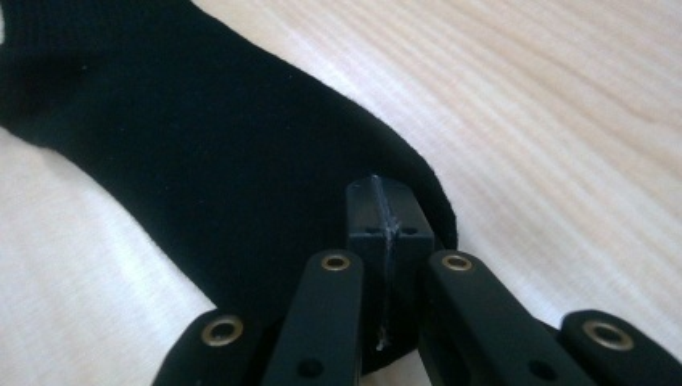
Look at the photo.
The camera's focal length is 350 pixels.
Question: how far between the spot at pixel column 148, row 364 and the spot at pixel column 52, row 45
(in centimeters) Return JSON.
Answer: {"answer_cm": 12.6}

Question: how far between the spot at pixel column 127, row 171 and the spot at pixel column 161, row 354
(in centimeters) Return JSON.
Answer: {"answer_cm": 5.5}

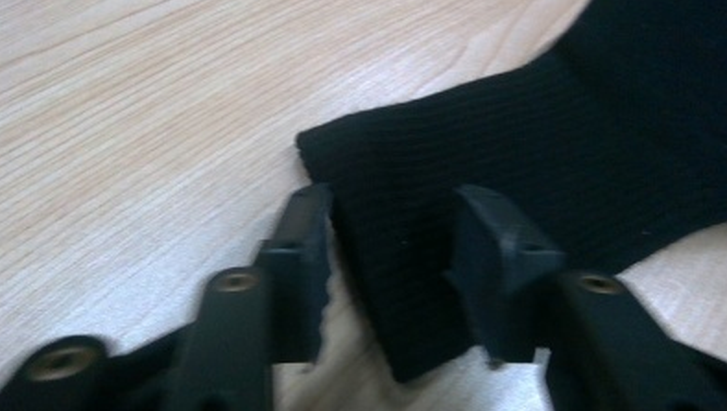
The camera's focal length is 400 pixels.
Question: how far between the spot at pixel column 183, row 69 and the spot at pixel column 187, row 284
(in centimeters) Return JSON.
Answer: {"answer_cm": 7.4}

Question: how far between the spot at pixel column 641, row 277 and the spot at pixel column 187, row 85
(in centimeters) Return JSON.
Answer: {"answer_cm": 14.5}

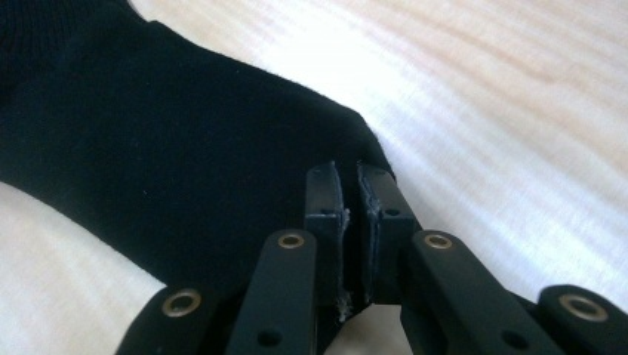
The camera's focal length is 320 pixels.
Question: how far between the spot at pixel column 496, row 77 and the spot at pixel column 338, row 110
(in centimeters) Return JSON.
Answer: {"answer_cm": 7.0}

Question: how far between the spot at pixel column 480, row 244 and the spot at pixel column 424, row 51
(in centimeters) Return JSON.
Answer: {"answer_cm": 8.1}

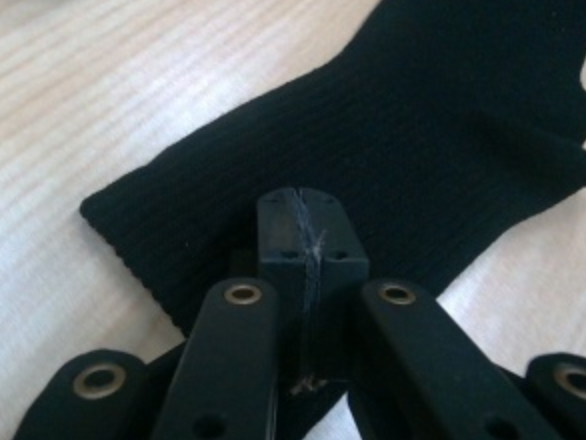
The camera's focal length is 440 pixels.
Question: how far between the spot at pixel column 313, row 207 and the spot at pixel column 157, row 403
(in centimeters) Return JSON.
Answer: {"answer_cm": 5.0}

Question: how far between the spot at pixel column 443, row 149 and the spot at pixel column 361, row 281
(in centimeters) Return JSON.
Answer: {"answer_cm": 6.3}

